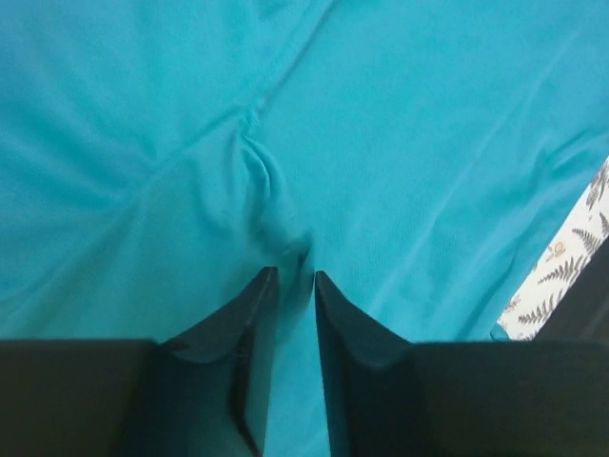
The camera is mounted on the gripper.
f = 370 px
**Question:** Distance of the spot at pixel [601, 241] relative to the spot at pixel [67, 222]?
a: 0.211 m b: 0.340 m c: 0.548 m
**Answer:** b

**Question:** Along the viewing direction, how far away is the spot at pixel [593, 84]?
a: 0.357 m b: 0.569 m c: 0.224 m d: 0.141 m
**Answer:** c

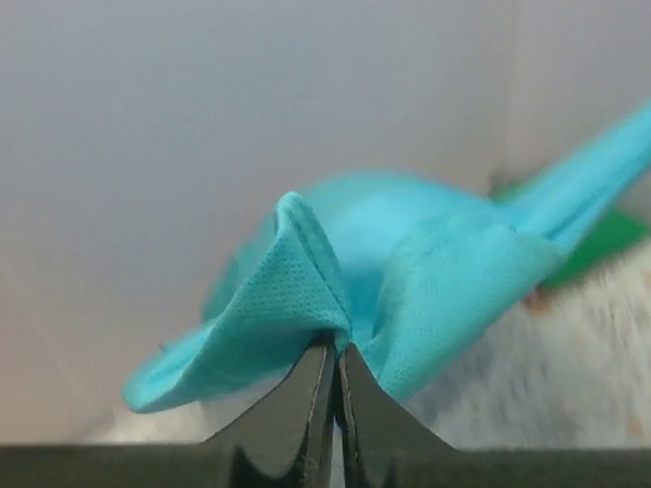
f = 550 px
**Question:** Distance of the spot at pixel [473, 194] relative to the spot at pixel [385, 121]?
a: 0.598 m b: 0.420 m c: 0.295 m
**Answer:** c

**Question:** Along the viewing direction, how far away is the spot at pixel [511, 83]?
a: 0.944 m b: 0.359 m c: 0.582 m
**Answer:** a

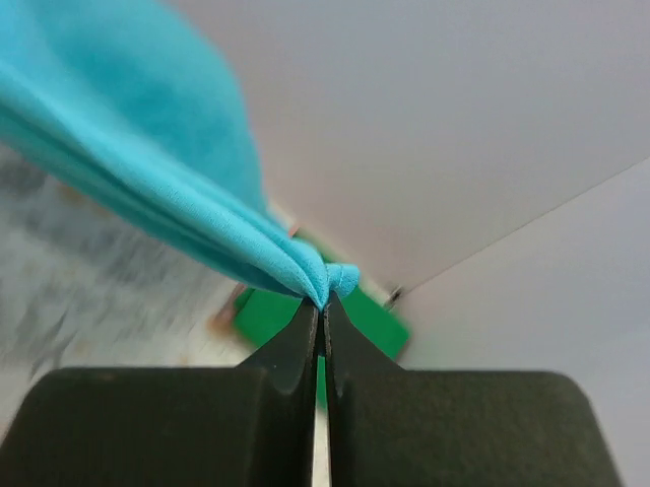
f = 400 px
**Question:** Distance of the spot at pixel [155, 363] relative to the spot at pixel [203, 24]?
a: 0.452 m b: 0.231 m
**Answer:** a

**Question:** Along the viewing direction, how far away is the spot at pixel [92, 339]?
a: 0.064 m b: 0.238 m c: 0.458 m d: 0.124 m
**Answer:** c

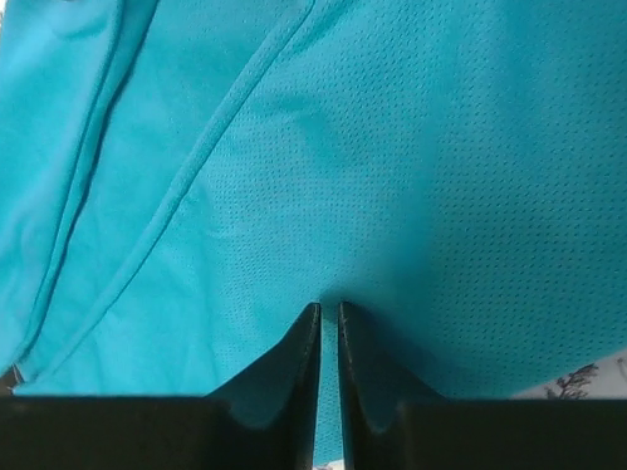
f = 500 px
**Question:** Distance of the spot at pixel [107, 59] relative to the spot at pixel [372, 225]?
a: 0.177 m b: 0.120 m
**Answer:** b

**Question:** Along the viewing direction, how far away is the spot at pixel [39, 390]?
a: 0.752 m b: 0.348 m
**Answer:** b

